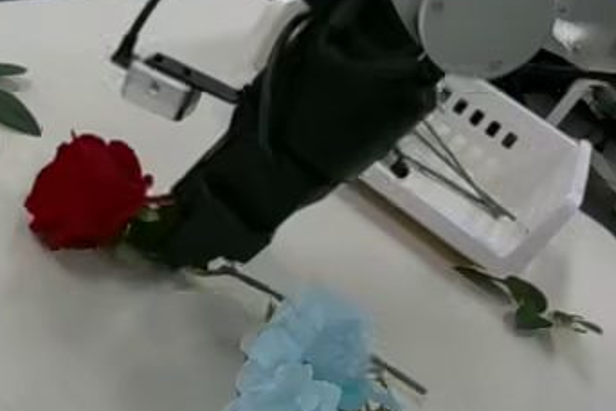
Width across the red flower @ (89, 190), please. I need it in cm.
8.4
